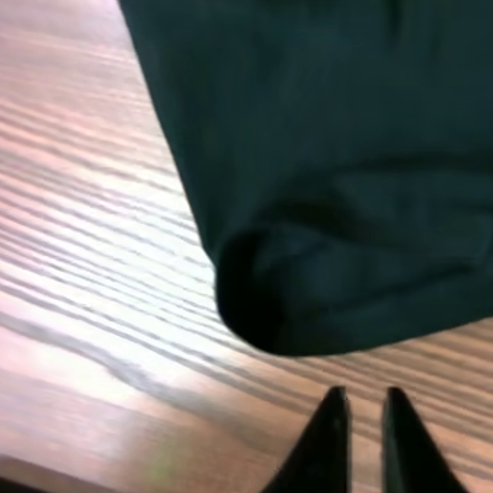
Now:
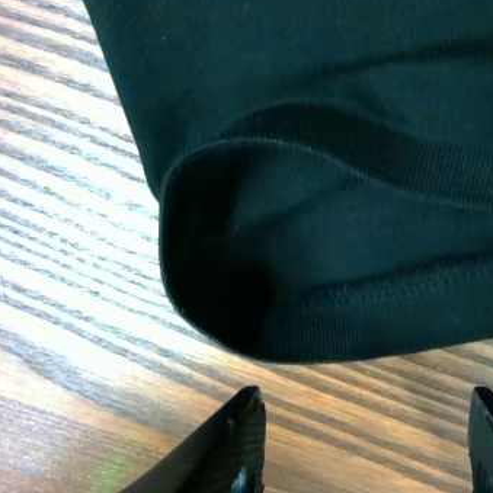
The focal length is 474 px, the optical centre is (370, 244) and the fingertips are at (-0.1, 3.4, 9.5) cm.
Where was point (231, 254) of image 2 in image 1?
[255, 288]
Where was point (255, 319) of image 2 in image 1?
[273, 332]
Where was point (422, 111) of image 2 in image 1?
[366, 199]
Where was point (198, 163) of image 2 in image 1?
[235, 235]
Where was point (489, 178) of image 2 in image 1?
[405, 236]
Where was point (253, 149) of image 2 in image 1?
[270, 227]
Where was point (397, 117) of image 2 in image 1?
[352, 204]
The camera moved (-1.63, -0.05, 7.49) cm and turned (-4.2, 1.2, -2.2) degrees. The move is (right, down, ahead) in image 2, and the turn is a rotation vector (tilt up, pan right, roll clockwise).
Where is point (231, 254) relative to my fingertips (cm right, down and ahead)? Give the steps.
Same point in image 1: (255, 288)
Lens distortion: small
With the camera's turn undone = (255, 288) rotated by (4.2, -1.2, 2.2) degrees = (244, 249)
Shift in x = 244 - 231 = 13 px
Pixels from centre = 244 - 370 = -126 px
Depth = (focal length · move right - pixels from centre · move ahead) / shift = (474 · (-1.63) - (-126) · 7.49) / 13 = (-772.62 - (-943.74)) / 13 = 171.12 / 13 = 13.2 cm
Right of the camera = (x - centre x) · depth / focal length = (231 - 370) · 13.2 / 474 = -3.9 cm
Down from the camera = (y - centre y) · depth / focal length = (254 - 244) · 13.2 / 474 = 0.3 cm
Offset = (right, down, depth) - fingertips = (-3.9, 0.3, 13.2) - (-0.1, 3.4, 9.5) = (-3.8, -3.1, 3.7) cm
Between the fingers? no
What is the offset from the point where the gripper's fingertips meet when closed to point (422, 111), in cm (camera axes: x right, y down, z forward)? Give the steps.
Same point in image 1: (366, 199)
Lens distortion: small
With the camera's turn undone = (366, 199) rotated by (4.2, -1.2, 2.2) degrees = (358, 163)
Shift in x = 358 - 422 = -64 px
Pixels from centre = 358 - 370 = -12 px
Depth = (focal length · move right - pixels from centre · move ahead) / shift = (474 · (-1.63) - (-12) · 7.49) / (-64) = (-772.62 - (-89.88)) / (-64) = -682.74 / (-64) = 10.7 cm
Right of the camera = (x - centre x) · depth / focal length = (422 - 370) · 10.7 / 474 = 1.2 cm
Down from the camera = (y - centre y) · depth / focal length = (111 - 244) · 10.7 / 474 = -3.0 cm
Offset = (right, down, depth) - fingertips = (1.2, -3.0, 10.7) - (-0.1, 3.4, 9.5) = (1.3, -6.4, 1.2) cm
Between the fingers? no
